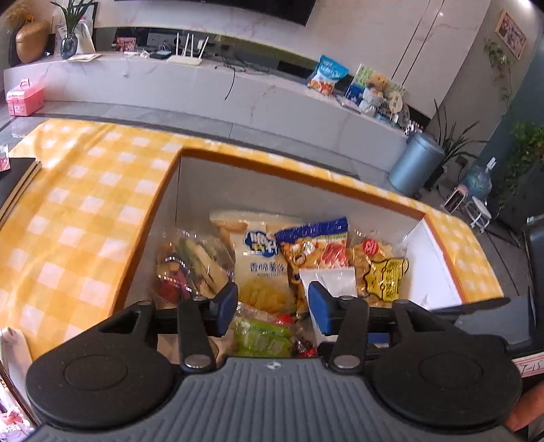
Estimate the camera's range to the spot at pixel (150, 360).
56 millimetres

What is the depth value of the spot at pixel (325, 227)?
266 millimetres

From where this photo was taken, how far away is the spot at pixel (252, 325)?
200 millimetres

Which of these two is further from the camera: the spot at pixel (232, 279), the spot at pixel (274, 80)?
the spot at pixel (274, 80)

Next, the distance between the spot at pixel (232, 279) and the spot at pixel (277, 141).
1330 millimetres

